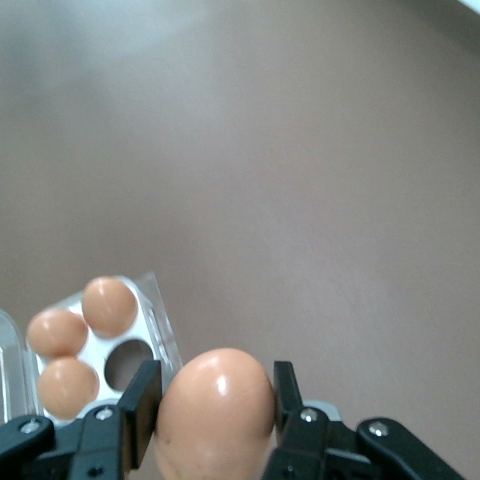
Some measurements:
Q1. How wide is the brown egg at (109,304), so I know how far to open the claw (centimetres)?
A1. approximately 4.5 centimetres

